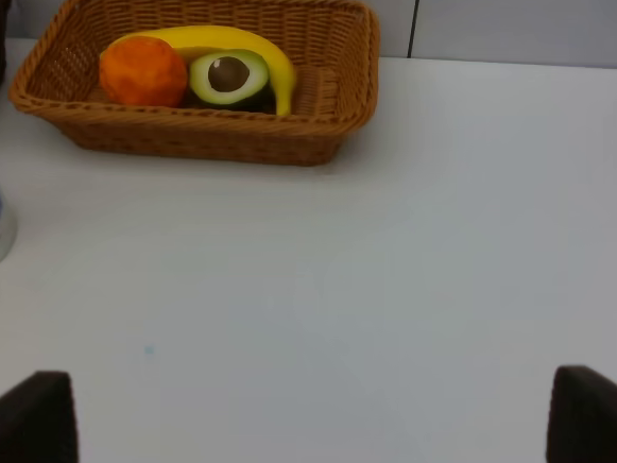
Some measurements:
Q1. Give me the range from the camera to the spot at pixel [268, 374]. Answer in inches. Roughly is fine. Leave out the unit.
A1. 17

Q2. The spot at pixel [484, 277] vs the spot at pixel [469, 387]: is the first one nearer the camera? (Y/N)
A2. N

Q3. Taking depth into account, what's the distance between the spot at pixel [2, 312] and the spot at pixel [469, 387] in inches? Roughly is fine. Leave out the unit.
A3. 13

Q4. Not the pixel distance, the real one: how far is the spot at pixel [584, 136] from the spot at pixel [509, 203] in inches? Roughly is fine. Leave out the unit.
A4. 5

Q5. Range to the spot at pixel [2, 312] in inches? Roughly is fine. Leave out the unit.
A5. 18

